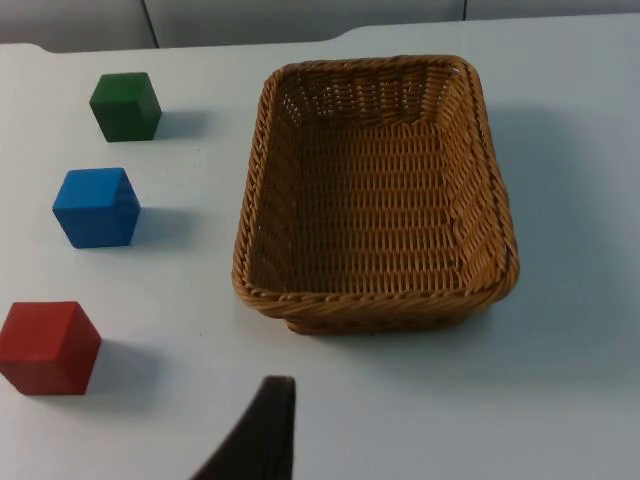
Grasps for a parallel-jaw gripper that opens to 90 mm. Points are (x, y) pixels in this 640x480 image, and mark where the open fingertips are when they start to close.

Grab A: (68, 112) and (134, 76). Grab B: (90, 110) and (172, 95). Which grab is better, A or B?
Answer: B

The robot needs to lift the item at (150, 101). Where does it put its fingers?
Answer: [[96, 134], [165, 96]]

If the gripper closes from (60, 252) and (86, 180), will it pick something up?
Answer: Yes

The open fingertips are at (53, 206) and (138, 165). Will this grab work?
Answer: No

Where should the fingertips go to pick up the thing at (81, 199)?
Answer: [[53, 236], [148, 194]]

